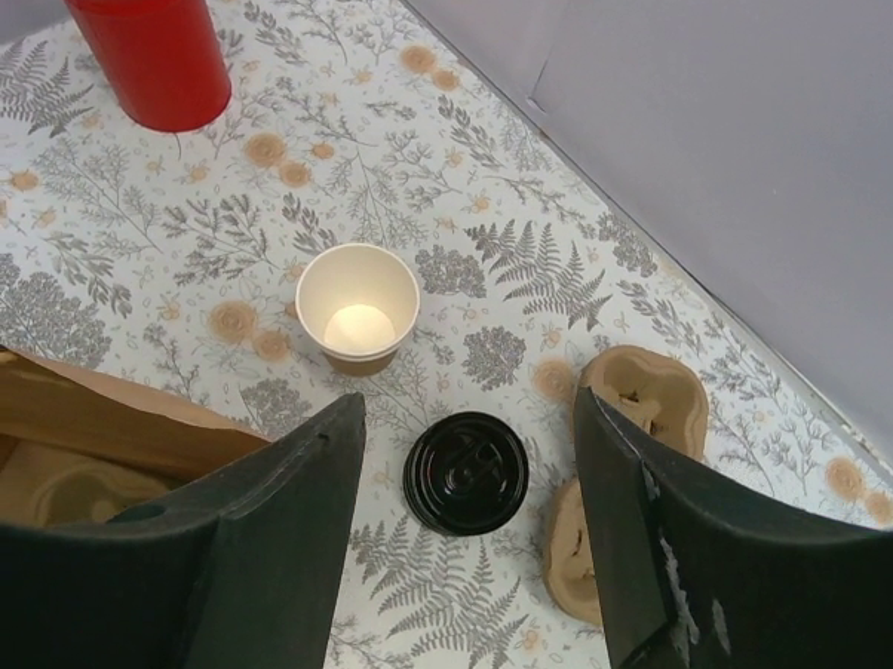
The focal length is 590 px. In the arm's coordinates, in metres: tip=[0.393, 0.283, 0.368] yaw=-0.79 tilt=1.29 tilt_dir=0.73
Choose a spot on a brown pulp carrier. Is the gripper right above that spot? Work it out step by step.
Brown pulp carrier: at (678, 402)
Where the gripper would land: (407, 527)
Offset right in the image ≈ 0.222 m
Offset up in the image ≈ 0.098 m
Image right, in the arm's axes = (cos(yaw), sin(yaw)) = (cos(-0.79), sin(-0.79)) = (0.704, -0.710)
Image up, in the arm's axes = (-sin(yaw), cos(yaw)) = (0.710, 0.704)
Move = offset right × image right + offset up × image up = 0.222 × (0.704, -0.710) + 0.098 × (0.710, 0.704) = (0.226, -0.089) m
Goal = tip + move = (0.393, 0.283) + (0.226, -0.089) = (0.619, 0.194) m
Distance to move = √(0.226² + (-0.089)²) = 0.243 m
Lined up (within 0.02 m)? 0.243 ≥ 0.02, so no
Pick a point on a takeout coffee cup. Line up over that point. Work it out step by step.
Takeout coffee cup: at (358, 306)
Where the gripper would land: (407, 527)
Offset right in the image ≈ -0.052 m
Offset up in the image ≈ 0.179 m
Image right, in the arm's axes = (cos(yaw), sin(yaw)) = (cos(-0.79), sin(-0.79)) = (0.704, -0.710)
Image up, in the arm's axes = (-sin(yaw), cos(yaw)) = (0.710, 0.704)
Move = offset right × image right + offset up × image up = -0.052 × (0.704, -0.710) + 0.179 × (0.710, 0.704) = (0.090, 0.163) m
Goal = tip + move = (0.393, 0.283) + (0.090, 0.163) = (0.483, 0.446) m
Distance to move = √(0.090² + 0.163²) = 0.186 m
Lined up to begin with (within 0.02 m)? 0.186 ≥ 0.02, so no
